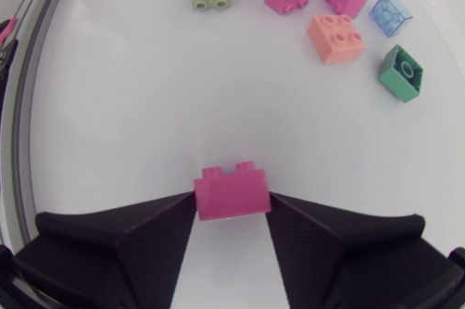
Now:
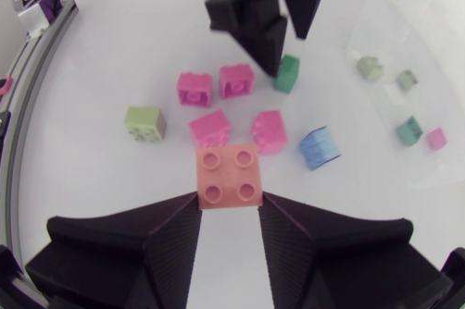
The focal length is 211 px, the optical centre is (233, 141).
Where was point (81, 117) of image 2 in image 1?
[114, 14]
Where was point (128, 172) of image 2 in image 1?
[192, 42]
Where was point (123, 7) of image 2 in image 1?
out of view
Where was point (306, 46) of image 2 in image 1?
out of view
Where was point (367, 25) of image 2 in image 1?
out of view
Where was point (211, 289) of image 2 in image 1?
[336, 171]
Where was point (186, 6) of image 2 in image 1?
out of view
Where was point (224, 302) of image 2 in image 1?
[353, 189]
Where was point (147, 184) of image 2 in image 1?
[223, 48]
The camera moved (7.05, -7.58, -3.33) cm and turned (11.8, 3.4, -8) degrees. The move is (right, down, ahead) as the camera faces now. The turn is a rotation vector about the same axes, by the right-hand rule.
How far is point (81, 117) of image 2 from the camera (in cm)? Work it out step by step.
Match in image 1: (114, 14)
Lens distortion: too large to triangulate
Depth ≈ 19.9 cm
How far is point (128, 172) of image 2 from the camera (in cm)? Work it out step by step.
Match in image 1: (192, 42)
Lens distortion: too large to triangulate
Depth ≈ 18.2 cm
